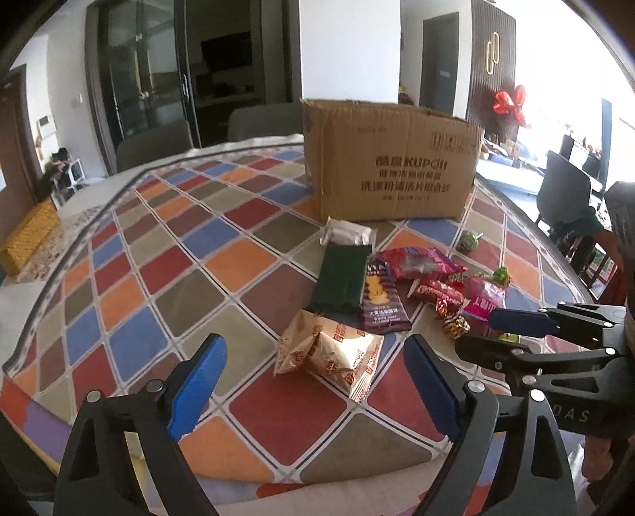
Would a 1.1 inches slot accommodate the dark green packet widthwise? No.
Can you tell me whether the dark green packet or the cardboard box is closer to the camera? The dark green packet.
